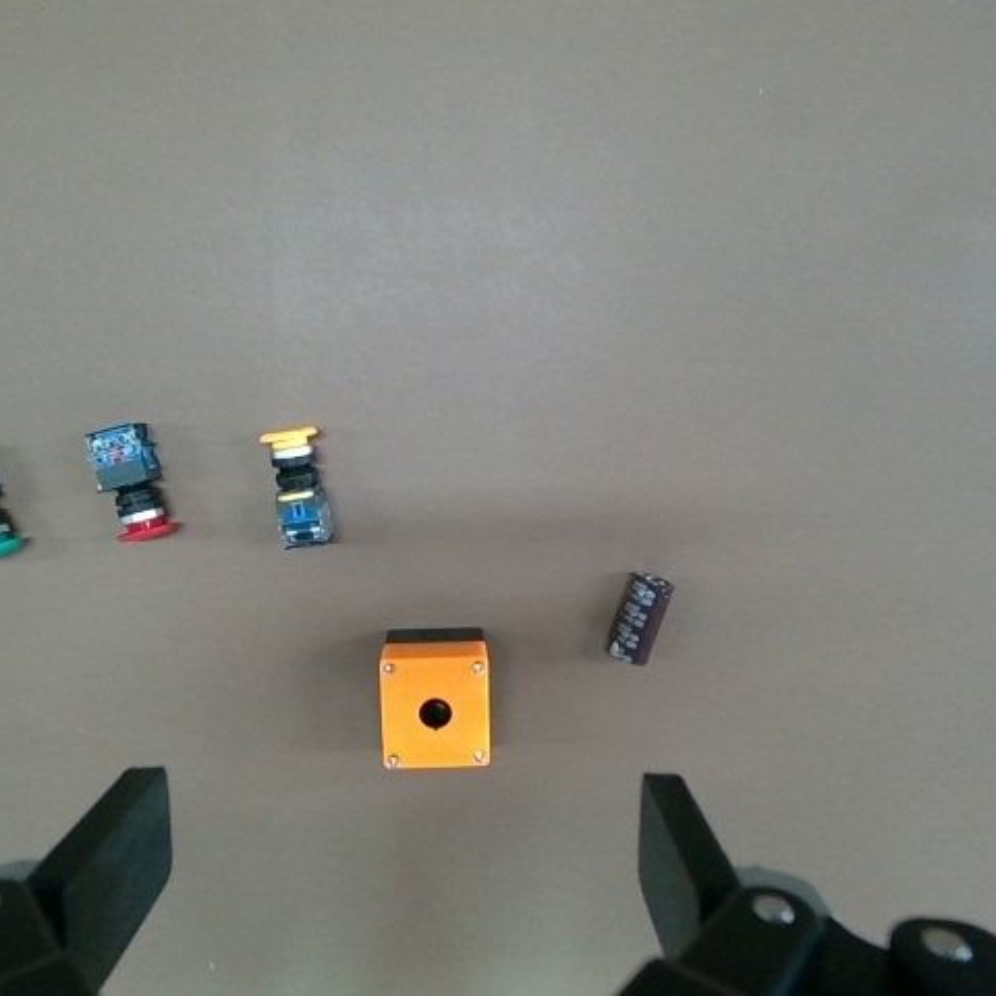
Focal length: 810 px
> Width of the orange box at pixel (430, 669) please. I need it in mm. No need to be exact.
72 mm
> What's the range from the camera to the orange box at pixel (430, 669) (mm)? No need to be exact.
Roughly 534 mm from the viewpoint.
